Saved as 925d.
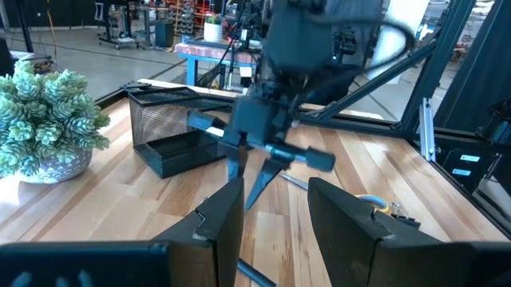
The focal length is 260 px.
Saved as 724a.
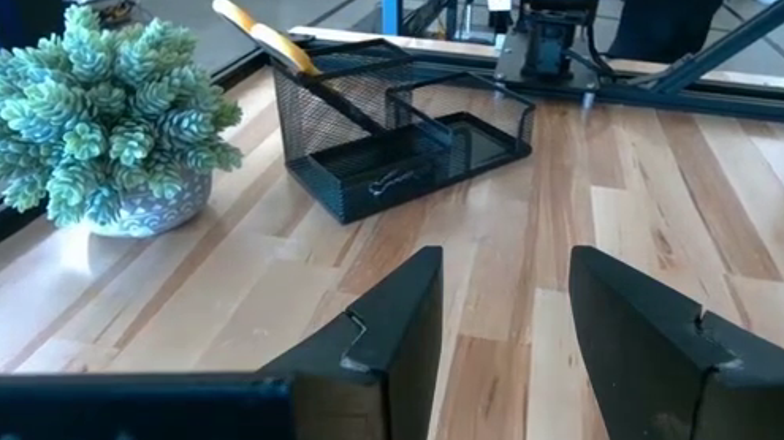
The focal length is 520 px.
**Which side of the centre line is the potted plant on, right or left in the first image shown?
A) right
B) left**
B) left

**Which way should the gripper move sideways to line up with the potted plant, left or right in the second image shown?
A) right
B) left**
B) left

